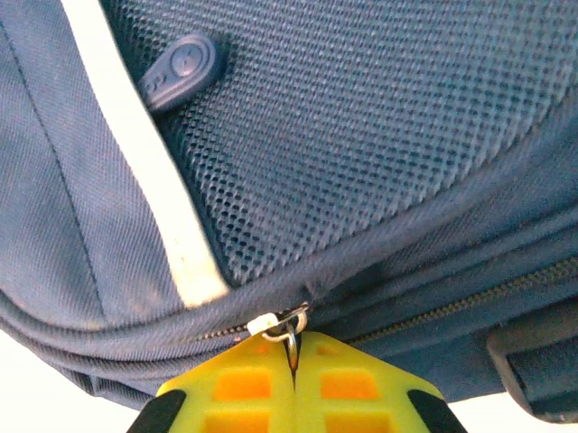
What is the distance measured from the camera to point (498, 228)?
8.2 cm

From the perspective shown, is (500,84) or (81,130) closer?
(500,84)

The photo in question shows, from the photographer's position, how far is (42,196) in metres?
0.09

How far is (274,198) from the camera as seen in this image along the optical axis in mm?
76

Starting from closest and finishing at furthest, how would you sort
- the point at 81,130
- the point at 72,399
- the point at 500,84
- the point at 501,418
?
the point at 500,84
the point at 81,130
the point at 501,418
the point at 72,399

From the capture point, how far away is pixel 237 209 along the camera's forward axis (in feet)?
0.26

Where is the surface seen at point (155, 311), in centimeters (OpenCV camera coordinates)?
(-3.0, 2.0, 7.8)

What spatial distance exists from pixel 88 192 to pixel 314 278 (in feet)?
0.20

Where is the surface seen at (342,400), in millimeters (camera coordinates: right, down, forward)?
(9, 31, 60)

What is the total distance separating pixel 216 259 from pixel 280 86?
0.04 m

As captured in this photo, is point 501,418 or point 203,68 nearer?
point 203,68

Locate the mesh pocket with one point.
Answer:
[360, 117]

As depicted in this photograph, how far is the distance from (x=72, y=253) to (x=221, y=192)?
0.04m

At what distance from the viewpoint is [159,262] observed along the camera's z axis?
0.08m

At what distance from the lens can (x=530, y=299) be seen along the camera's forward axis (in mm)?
95

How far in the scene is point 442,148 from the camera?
2.72 inches

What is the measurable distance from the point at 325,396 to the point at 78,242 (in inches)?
2.77

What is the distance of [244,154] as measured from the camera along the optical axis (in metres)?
0.08
